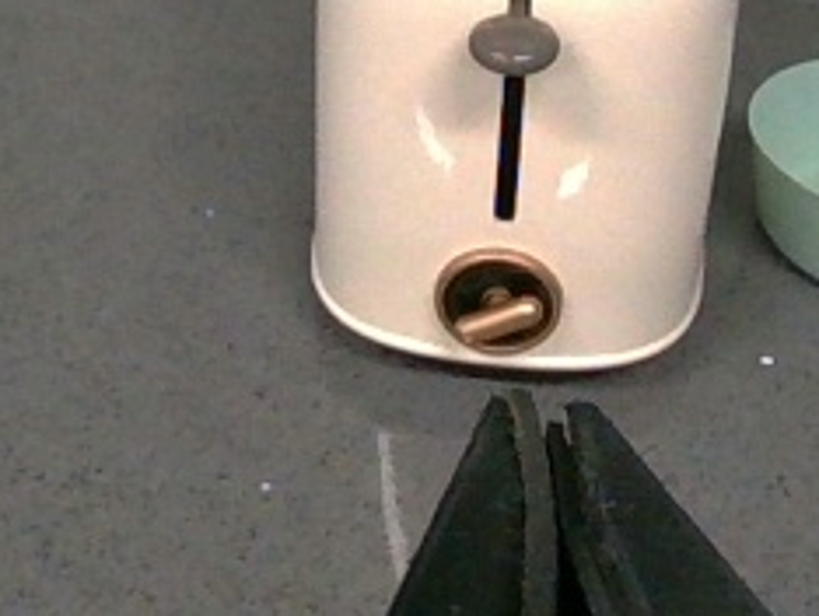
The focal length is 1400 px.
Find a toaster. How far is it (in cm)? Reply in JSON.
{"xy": [523, 26], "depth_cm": 36.6}
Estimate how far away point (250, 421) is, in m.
0.445
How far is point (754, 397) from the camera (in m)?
0.460
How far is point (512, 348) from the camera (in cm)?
43.4
